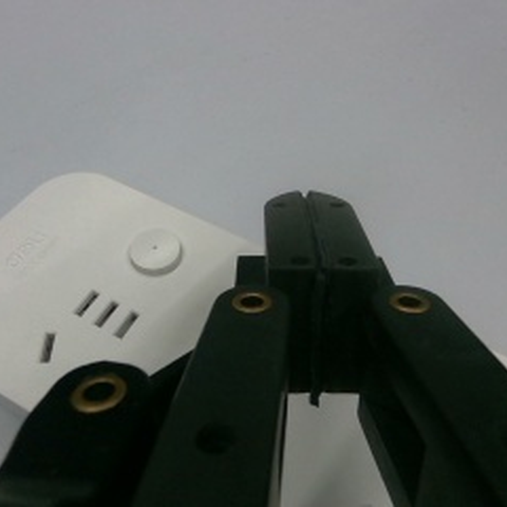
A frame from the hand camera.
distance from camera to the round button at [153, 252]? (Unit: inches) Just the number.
5.0
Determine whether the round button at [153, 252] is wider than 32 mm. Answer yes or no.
No
